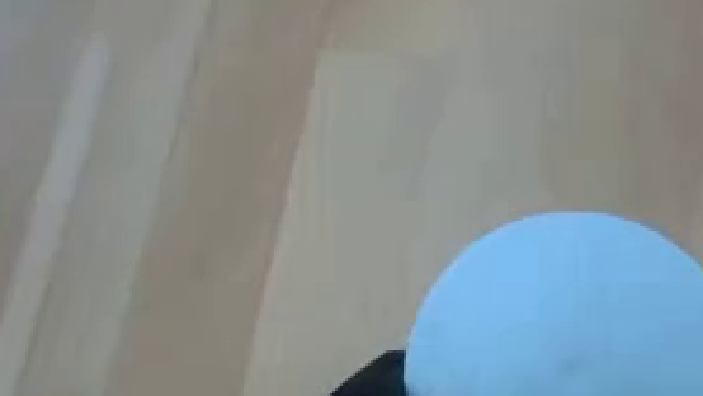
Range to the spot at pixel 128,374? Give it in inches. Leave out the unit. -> 11.7
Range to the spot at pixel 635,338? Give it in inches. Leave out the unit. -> 3.4
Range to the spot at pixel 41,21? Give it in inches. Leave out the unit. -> 13.8
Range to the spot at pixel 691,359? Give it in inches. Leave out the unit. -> 3.3
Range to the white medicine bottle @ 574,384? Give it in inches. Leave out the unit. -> 3.4
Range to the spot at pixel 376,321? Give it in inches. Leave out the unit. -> 11.0
